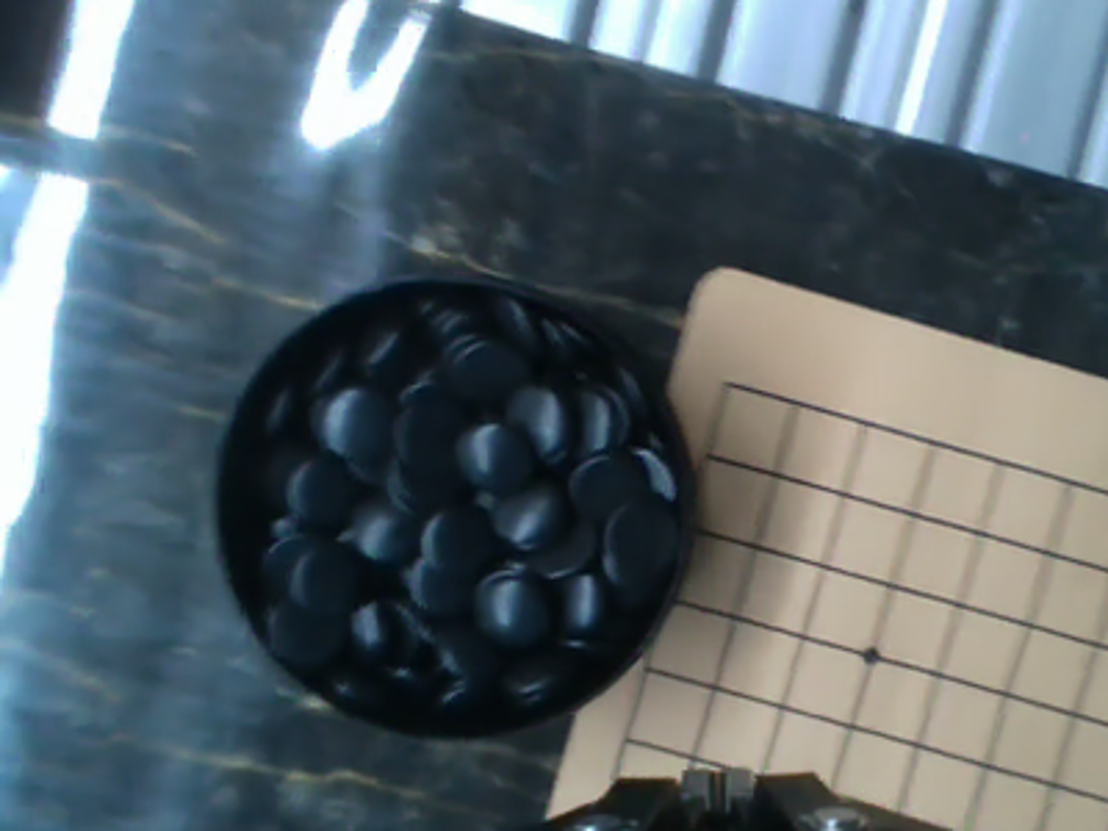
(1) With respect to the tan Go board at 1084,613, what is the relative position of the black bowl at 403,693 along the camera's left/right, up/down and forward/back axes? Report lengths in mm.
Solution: left by 206 mm / down by 16 mm / back by 47 mm
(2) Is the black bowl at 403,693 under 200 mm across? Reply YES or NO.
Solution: YES
